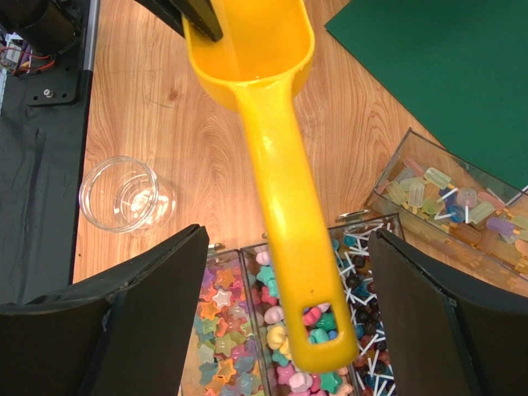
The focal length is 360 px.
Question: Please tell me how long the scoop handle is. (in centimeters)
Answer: 10.9 cm

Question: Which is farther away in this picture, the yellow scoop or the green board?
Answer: The green board

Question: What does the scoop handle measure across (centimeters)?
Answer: 2.1 cm

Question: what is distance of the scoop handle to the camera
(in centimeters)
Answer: 12.1 cm

